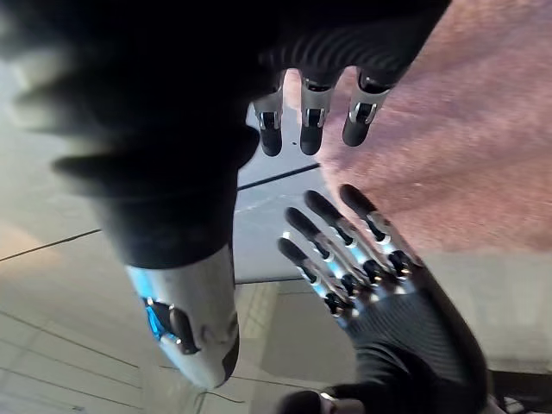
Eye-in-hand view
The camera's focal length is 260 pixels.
measured depth of point (540,131) ... 6.3 in.
est. distance the towel @ (448,154) to point (540,131) ... 2.0 in.
the towel @ (448,154) camera distance ... 7.4 in.
